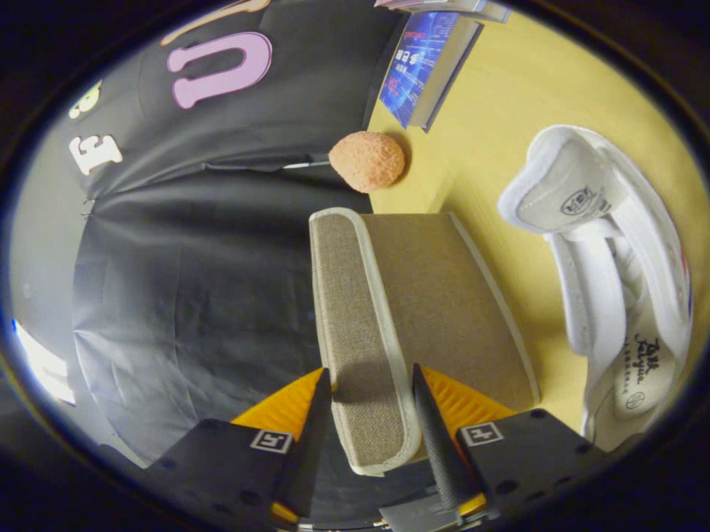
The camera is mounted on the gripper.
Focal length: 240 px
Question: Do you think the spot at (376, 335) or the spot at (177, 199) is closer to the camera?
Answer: Comparing how far the spot at (376, 335) and the spot at (177, 199) are from the camera, the nearer is the spot at (376, 335).

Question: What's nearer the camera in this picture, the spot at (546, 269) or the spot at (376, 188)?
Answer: Of the spot at (376, 188) and the spot at (546, 269), the one nearer the lens is the spot at (546, 269).

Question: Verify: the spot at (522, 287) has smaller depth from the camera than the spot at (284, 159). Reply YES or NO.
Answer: YES

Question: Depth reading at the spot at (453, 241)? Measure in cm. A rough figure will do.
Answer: From the lens, the spot at (453, 241) is about 22 centimetres away.

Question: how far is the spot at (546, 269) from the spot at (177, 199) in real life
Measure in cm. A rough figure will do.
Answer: A straight line from the spot at (177, 199) to the spot at (546, 269) would be 98 centimetres long.

